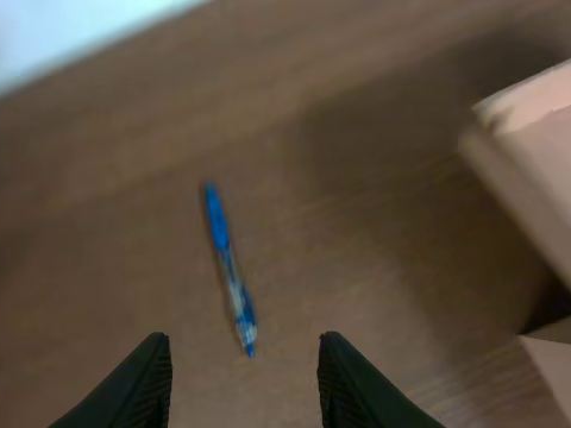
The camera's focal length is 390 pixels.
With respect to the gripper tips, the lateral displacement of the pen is 0.6 inches to the left.
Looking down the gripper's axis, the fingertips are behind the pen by 7.2 inches.
